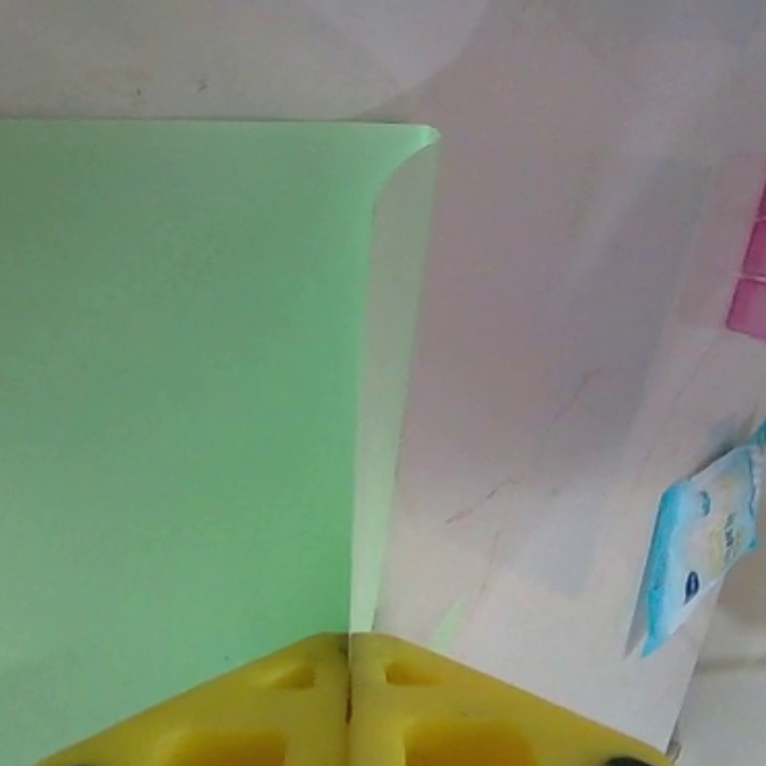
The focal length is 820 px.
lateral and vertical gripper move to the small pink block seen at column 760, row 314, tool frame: Right by 20.0 cm, down by 7.0 cm.
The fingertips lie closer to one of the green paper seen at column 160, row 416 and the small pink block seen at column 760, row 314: the green paper.
